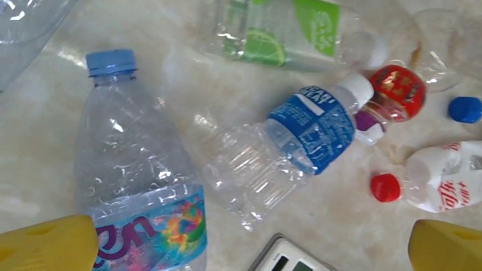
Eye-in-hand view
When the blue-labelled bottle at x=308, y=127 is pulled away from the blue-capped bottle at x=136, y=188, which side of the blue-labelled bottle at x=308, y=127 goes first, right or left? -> Right.
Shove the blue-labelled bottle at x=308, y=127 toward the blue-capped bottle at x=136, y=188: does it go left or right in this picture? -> Left.
